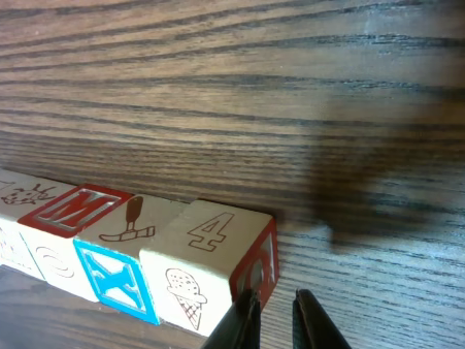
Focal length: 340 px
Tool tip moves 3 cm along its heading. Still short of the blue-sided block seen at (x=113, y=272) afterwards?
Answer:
No.
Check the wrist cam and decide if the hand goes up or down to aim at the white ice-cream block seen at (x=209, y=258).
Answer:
Up.
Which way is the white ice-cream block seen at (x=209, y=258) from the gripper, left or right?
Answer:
Left.
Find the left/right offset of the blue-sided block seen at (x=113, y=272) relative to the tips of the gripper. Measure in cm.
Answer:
5.1 cm to the left.
